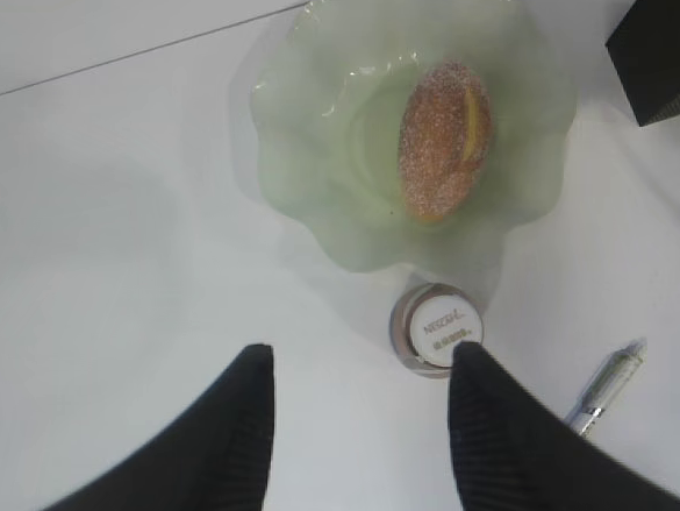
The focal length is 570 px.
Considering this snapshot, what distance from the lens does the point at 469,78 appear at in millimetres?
388

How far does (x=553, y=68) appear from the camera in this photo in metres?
0.378

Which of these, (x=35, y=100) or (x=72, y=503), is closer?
(x=72, y=503)

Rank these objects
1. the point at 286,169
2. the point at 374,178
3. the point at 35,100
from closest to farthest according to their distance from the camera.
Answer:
the point at 286,169 → the point at 374,178 → the point at 35,100

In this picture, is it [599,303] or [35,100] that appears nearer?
[599,303]

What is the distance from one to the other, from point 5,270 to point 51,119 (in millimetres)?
126

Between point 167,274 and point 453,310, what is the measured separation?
26.2cm

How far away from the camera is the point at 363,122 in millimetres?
439

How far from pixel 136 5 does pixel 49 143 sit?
13.4 centimetres

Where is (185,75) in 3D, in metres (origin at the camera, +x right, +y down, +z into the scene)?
(-0.125, -0.146, 0.462)

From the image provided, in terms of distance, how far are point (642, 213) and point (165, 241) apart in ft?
1.170

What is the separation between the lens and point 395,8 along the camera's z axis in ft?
1.342

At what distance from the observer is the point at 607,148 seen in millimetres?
422

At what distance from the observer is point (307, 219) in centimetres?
38.3

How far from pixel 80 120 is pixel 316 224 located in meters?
0.227

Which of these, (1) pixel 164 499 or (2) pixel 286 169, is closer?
(1) pixel 164 499

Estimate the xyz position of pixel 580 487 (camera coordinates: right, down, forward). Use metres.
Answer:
(0.029, 0.028, 0.070)

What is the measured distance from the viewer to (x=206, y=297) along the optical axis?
438 mm

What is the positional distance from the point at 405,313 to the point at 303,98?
0.637 feet

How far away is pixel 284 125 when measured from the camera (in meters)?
0.409

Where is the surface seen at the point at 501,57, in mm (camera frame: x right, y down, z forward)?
(116, -141, 404)

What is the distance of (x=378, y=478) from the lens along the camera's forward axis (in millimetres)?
409

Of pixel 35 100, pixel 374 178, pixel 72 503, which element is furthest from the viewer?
pixel 35 100
